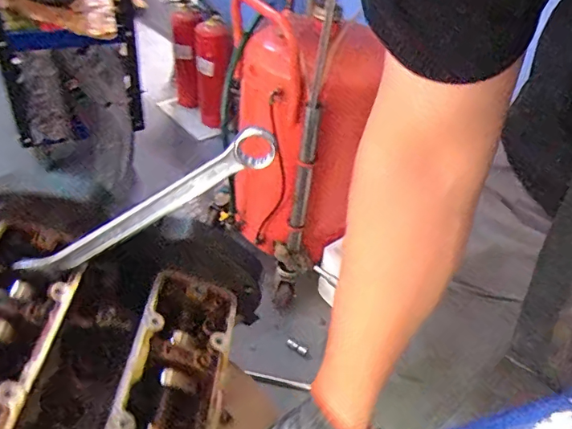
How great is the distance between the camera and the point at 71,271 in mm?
433

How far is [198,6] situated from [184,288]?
157.2 centimetres

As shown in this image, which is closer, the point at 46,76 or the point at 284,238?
the point at 284,238

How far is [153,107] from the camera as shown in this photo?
178.9cm

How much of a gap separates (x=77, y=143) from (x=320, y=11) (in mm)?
965

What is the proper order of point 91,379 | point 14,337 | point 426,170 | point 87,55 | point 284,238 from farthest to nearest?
point 87,55 → point 284,238 → point 91,379 → point 14,337 → point 426,170

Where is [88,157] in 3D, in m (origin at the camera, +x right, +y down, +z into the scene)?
(-0.657, -0.191, 1.603)

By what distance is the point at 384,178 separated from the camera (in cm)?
34.2

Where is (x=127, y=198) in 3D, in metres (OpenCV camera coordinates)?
(-0.567, -0.059, 1.720)

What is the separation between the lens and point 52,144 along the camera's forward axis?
153.6 cm

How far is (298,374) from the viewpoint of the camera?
3.864 ft

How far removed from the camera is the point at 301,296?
4.321ft

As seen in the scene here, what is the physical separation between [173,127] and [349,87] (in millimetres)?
974

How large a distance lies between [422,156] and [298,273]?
3.224ft

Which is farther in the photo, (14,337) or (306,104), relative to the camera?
(306,104)

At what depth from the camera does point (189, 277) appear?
483 millimetres

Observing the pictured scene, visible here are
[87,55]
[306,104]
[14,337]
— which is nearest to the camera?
[14,337]

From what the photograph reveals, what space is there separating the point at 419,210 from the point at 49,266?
321 millimetres

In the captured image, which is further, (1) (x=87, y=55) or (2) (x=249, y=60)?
(1) (x=87, y=55)

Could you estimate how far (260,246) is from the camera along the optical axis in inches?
52.93

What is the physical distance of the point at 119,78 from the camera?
165.7cm

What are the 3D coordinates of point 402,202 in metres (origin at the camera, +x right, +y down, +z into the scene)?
(0.083, -0.008, 0.347)

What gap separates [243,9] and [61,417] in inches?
35.65
